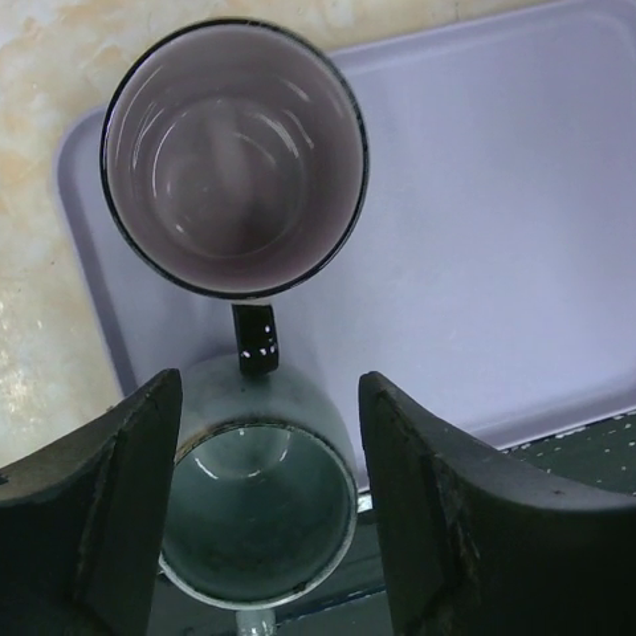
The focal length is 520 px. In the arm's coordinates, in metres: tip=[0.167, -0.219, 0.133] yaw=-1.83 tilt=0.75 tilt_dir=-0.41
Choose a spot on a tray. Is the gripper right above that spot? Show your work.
Tray: pixel (504, 281)
Going straight down, the gripper lands at: (256, 355)
Error right in the image ≈ 0.142 m
Error up in the image ≈ 0.021 m
Image right, in the arm's axes = (cos(yaw), sin(yaw)) = (cos(-1.83), sin(-1.83)) = (-0.256, -0.967)
Image up, in the arm's axes = (-sin(yaw), cos(yaw)) = (0.967, -0.256)
Move = error right × image right + error up × image up = 0.142 × (-0.256, -0.967) + 0.021 × (0.967, -0.256) = (-0.016, -0.143) m
Goal = tip + move = (0.167, -0.219) + (-0.016, -0.143) = (0.151, -0.362) m
Length of the move = √((-0.016)² + (-0.143)²) = 0.144 m
Lined up (within 0.02 m)? 0.144 ≥ 0.02, so no
